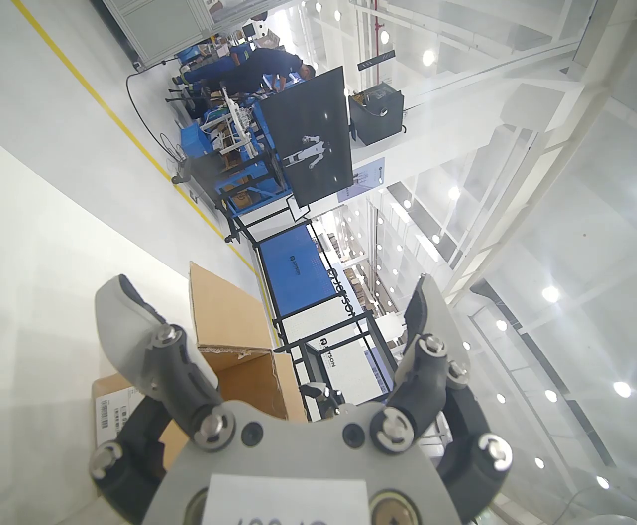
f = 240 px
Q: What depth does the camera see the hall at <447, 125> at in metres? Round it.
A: about 3.5 m
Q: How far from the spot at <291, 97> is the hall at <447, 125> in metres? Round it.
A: about 2.8 m
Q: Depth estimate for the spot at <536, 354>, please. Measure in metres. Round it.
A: about 7.2 m
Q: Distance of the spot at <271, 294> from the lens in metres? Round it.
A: about 3.7 m
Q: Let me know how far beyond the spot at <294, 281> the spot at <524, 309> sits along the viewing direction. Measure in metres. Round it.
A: about 3.6 m
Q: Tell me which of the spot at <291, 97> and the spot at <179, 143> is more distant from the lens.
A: the spot at <179, 143>
